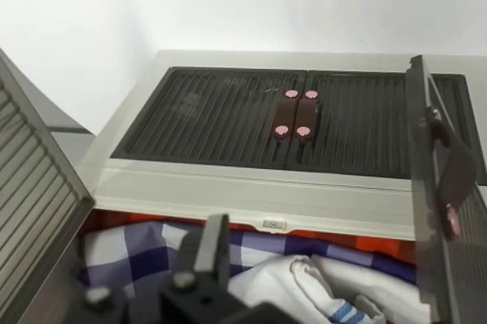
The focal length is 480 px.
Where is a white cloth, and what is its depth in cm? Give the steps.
Location: (285, 283)
Opposite edges: (249, 269), (384, 322)
Apparent size = sqrt((384 - 249)^2 + (322 - 269)^2) = 145 px
Actual size: about 13.8 cm
Depth = focal length * actual size / apparent size = 480 * 13.8 / 145 = 45.7 cm
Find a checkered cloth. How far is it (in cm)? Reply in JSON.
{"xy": [129, 250], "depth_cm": 50.4}
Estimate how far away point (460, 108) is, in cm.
53.7
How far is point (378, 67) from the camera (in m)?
0.610
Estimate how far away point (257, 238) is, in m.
0.471
